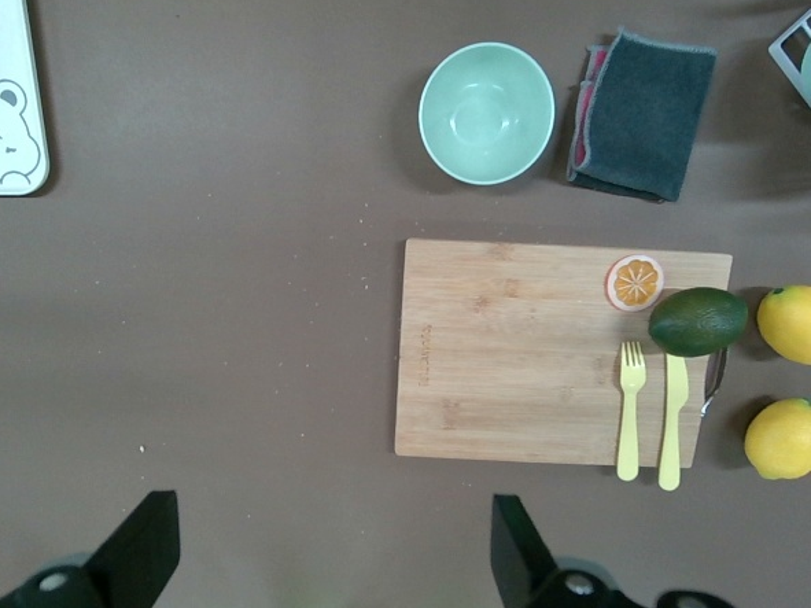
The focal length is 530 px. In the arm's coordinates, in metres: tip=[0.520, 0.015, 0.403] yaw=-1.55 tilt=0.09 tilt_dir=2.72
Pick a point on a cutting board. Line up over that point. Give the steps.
Cutting board: at (513, 332)
Where the gripper would land: (376, 293)
Error right in the image ~ 0.142 m
Error up in the image ~ -0.041 m
Image right, in the arm's axes = (cos(yaw), sin(yaw)) = (cos(-1.55), sin(-1.55)) = (0.021, -1.000)
Image up, in the arm's axes = (-sin(yaw), cos(yaw)) = (1.000, 0.021)
Move = error right * image right + error up * image up = 0.142 * (0.021, -1.000) + (-0.041) * (1.000, 0.021) = (-0.038, -0.143) m
Target = tip + move = (0.520, 0.015) + (-0.038, -0.143) = (0.482, -0.128) m
Distance to move = sqrt((-0.038)**2 + (-0.143)**2) = 0.148 m
Already lined up (within 0.02 m)? 0.148 >= 0.02, so no
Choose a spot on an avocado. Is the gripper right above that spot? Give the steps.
Avocado: at (696, 321)
Where the gripper would land: (376, 293)
Error right in the image ~ 0.297 m
Error up in the image ~ -0.018 m
Image right, in the arm's axes = (cos(yaw), sin(yaw)) = (cos(-1.55), sin(-1.55)) = (0.021, -1.000)
Image up, in the arm's axes = (-sin(yaw), cos(yaw)) = (1.000, 0.021)
Move = error right * image right + error up * image up = 0.297 * (0.021, -1.000) + (-0.018) * (1.000, 0.021) = (-0.012, -0.297) m
Target = tip + move = (0.520, 0.015) + (-0.012, -0.297) = (0.508, -0.282) m
Distance to move = sqrt((-0.012)**2 + (-0.297)**2) = 0.297 m
Lined up (within 0.02 m)? 0.297 >= 0.02, so no
